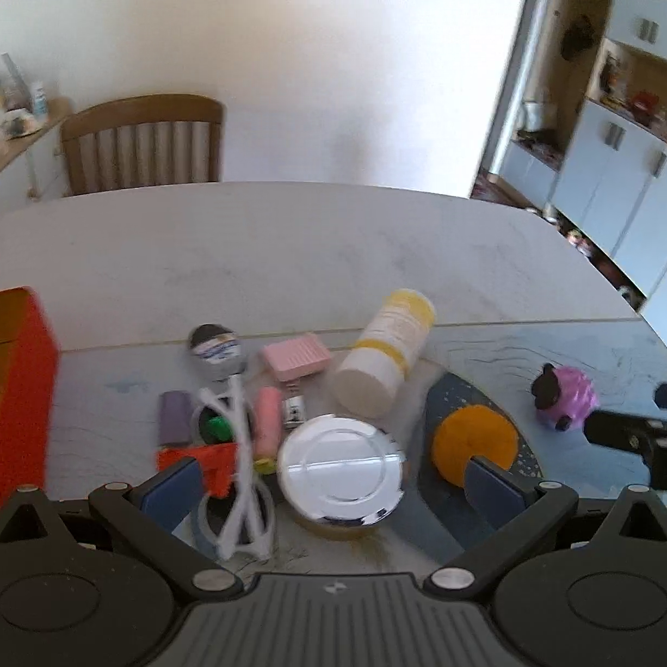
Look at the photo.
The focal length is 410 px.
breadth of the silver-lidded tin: 7.4 centimetres
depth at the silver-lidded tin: 22.7 centimetres
